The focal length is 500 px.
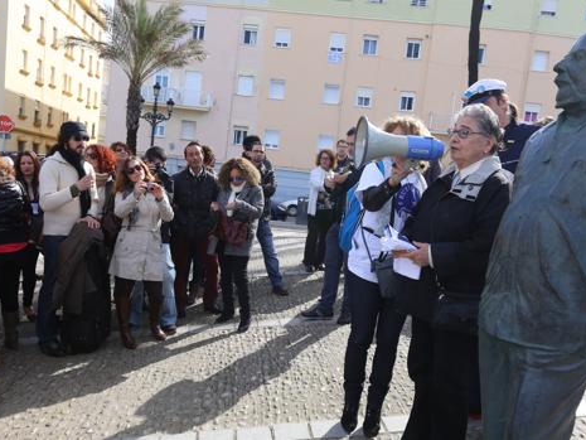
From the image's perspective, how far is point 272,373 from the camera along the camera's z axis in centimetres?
406

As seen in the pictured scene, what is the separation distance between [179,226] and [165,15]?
58.3ft

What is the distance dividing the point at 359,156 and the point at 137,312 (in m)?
3.20

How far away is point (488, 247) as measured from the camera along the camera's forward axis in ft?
7.44

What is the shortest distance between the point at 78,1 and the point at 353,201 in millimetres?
46367

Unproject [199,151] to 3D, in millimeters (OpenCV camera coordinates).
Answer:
(-991, -723, 5316)

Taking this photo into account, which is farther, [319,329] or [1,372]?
[319,329]

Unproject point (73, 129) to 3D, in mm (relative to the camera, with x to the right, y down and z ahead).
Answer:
(-1911, -791, 4363)

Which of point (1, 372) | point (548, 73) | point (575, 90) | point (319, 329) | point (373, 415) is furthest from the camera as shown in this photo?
point (548, 73)

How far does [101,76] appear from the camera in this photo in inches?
1960

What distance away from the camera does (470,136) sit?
92.1 inches

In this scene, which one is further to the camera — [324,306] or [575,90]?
[324,306]

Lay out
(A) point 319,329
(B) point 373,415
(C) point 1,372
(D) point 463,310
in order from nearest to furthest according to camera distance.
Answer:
(D) point 463,310 → (B) point 373,415 → (C) point 1,372 → (A) point 319,329

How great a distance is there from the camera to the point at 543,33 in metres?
29.6

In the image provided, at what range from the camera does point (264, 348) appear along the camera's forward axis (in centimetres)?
458

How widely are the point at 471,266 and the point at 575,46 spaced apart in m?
1.05

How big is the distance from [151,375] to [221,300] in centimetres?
210

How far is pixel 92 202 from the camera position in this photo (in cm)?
453

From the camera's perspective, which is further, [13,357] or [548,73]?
[548,73]

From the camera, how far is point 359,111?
3014 cm

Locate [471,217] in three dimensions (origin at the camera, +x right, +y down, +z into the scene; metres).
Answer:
(0.84, -0.01, 2.33)

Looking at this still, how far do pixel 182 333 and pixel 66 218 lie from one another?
1.57 metres

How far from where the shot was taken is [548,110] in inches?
1179
